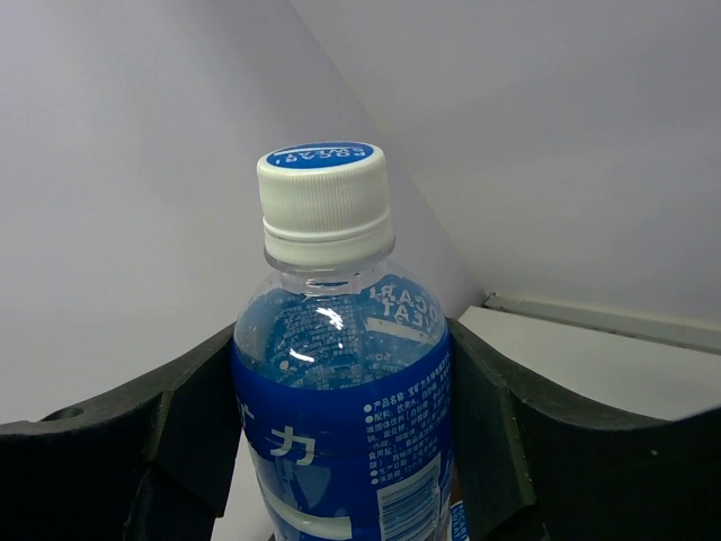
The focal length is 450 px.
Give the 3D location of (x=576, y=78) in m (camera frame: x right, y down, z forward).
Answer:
(0.178, -0.163, 0.367)

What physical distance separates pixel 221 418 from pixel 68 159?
437 millimetres

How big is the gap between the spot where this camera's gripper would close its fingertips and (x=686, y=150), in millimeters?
343

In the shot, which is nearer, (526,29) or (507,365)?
(507,365)

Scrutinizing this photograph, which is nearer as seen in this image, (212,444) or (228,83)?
(212,444)

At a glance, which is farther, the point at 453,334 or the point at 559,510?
the point at 453,334

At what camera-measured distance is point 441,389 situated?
0.11 m

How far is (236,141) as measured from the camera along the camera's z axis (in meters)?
0.51

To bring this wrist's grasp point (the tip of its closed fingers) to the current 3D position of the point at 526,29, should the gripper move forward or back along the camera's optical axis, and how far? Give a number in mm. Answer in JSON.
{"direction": "forward", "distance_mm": 218}

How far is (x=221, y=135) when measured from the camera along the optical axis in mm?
503

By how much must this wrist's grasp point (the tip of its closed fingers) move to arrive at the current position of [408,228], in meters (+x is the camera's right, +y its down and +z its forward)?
(0.070, -0.084, 0.486)

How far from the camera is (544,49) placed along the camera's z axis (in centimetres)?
36.8

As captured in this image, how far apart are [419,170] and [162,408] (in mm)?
564

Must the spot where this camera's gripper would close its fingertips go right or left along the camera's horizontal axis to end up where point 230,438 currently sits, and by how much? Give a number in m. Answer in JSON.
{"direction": "left", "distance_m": 0.030}

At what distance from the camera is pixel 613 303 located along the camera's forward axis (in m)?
0.52

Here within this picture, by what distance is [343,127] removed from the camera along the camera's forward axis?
575 millimetres

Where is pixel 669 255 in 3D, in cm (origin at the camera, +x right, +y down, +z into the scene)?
(29.1, -1.7, 41.7)

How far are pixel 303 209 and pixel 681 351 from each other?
0.48 meters

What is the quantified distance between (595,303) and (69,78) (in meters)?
0.62

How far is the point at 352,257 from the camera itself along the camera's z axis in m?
0.10

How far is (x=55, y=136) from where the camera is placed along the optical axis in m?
0.43

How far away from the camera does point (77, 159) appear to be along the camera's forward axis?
438 mm

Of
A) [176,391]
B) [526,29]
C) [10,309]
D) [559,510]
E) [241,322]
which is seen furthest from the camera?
[10,309]

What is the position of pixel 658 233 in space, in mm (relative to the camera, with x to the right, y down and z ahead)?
(276, -37, 411)

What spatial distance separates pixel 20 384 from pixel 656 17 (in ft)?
2.03

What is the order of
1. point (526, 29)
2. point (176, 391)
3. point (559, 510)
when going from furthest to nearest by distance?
point (526, 29)
point (176, 391)
point (559, 510)

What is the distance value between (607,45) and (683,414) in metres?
0.31
